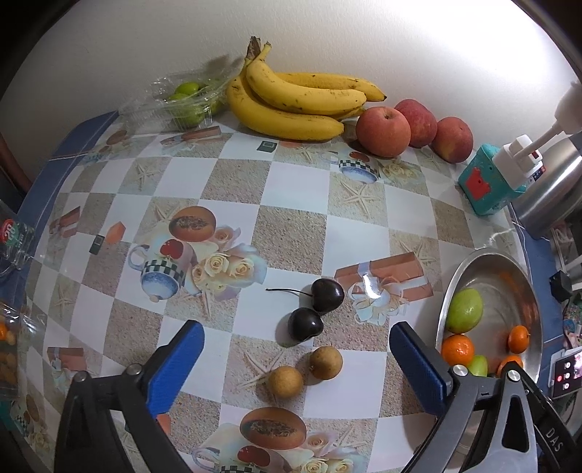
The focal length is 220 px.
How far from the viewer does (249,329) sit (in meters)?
0.173

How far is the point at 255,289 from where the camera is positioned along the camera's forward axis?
0.611 feet

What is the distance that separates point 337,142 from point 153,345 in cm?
31.5

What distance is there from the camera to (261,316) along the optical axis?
0.178m

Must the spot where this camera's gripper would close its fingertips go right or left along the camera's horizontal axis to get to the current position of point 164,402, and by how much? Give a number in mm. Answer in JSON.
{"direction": "left", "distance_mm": 50}

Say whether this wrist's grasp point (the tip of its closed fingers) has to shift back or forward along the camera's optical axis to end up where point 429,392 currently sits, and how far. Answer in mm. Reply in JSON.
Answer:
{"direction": "back", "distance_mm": 66}

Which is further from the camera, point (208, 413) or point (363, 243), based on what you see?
point (363, 243)

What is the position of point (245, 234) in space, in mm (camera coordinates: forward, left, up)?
(205, 46, 20)

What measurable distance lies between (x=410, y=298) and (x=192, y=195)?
0.807ft

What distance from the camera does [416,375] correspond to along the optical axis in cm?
7.7

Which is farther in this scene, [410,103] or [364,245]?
[410,103]

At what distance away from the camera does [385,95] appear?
0.247m

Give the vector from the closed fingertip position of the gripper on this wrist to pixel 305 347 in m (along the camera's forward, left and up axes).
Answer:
(0.040, -0.009, -0.039)

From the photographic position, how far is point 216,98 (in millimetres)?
242

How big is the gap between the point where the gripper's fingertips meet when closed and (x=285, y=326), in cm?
5.2

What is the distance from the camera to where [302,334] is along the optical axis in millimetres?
159

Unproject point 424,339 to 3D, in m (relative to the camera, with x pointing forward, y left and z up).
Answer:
(0.176, -0.123, -0.079)

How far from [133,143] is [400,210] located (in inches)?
15.74

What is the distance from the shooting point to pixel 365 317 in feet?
0.599

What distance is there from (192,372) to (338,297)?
0.447ft

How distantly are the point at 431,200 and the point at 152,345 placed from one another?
34.6 centimetres

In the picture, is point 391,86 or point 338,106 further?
point 391,86

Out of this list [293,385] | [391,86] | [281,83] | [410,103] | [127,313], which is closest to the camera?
[293,385]

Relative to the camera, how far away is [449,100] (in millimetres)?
255

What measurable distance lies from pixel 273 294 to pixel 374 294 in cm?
9.0

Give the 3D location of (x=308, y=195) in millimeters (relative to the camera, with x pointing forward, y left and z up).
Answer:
(224, -14, 62)

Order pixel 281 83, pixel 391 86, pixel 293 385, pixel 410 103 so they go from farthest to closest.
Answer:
1. pixel 391 86
2. pixel 410 103
3. pixel 281 83
4. pixel 293 385
